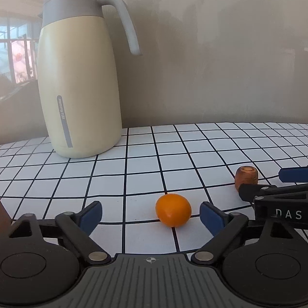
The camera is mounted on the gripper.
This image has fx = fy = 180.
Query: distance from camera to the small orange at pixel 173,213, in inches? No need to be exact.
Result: 6 inches
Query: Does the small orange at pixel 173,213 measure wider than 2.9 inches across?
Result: no
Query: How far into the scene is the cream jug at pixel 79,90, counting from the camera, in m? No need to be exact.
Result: 0.22 metres
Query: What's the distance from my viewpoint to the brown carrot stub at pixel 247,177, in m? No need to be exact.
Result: 0.18 metres
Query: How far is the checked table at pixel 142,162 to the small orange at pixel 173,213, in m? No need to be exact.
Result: 0.12 metres
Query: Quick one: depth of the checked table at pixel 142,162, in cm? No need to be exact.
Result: 26 centimetres
